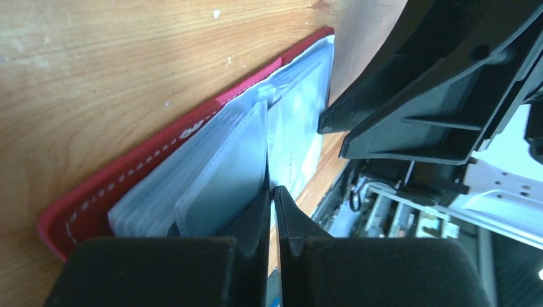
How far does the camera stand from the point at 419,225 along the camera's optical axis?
4813mm

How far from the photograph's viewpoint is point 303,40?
0.139 metres

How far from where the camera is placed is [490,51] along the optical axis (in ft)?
0.430

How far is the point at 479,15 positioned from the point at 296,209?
152 mm

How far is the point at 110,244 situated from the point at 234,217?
0.075 meters

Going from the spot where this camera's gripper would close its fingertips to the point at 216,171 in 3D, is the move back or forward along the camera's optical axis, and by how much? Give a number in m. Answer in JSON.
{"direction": "back", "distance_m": 0.058}

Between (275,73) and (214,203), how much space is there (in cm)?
6.3

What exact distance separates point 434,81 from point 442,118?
26 mm

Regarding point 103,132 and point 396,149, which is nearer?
point 103,132

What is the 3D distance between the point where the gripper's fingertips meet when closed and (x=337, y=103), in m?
0.066

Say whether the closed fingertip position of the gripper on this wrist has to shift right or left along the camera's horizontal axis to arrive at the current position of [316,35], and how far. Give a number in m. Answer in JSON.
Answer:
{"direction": "right", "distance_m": 0.022}

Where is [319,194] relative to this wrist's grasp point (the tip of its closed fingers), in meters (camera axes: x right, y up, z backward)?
(0.047, -0.022, -0.146)

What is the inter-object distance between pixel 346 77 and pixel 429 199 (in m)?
0.254

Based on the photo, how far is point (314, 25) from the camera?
0.145 m

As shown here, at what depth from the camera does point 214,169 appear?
0.089 metres

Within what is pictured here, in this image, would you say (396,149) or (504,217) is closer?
(396,149)

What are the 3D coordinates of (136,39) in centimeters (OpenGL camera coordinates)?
(-3.2, 2.7, -6.4)

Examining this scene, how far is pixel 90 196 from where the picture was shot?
0.065 metres

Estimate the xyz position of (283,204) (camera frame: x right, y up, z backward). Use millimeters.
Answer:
(3, -19, -110)

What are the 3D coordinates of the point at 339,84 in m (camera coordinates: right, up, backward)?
(0.050, 0.058, -0.220)

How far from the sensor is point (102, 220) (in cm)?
6.9

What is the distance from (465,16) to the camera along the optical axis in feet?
0.526

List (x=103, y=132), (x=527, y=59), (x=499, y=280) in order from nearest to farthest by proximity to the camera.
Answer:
(x=103, y=132)
(x=527, y=59)
(x=499, y=280)

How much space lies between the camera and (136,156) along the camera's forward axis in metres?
0.073

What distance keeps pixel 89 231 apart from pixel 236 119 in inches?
2.15

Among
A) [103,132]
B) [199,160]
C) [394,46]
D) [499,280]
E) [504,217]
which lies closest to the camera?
[103,132]

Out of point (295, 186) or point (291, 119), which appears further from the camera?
point (295, 186)
